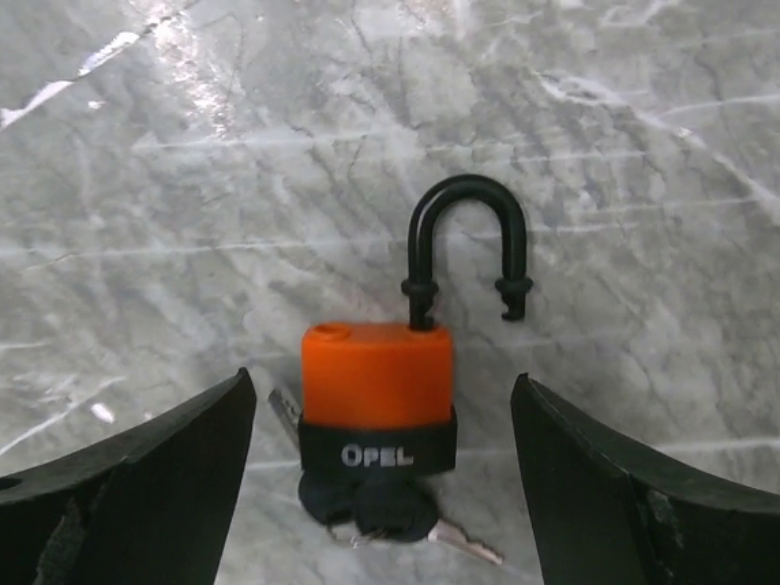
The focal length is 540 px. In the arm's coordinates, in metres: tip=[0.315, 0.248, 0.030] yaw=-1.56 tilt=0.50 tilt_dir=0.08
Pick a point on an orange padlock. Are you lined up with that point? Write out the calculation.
Orange padlock: at (375, 394)
Where the gripper would land: (379, 389)
Error right in the image ≈ -0.001 m
Error up in the image ≈ 0.000 m
Image right, in the arm's axes = (cos(yaw), sin(yaw)) = (cos(-1.56), sin(-1.56)) = (0.011, -1.000)
Image up, in the arm's axes = (-sin(yaw), cos(yaw)) = (1.000, 0.011)
Move = error right × image right + error up × image up = -0.001 × (0.011, -1.000) + 0.000 × (1.000, 0.011) = (0.000, 0.001) m
Target = tip + move = (0.315, 0.248) + (0.000, 0.001) = (0.315, 0.249) m
Distance to move = √(0.000² + 0.001²) = 0.001 m
Lined up (within 0.02 m)? 0.001 < 0.02, so yes
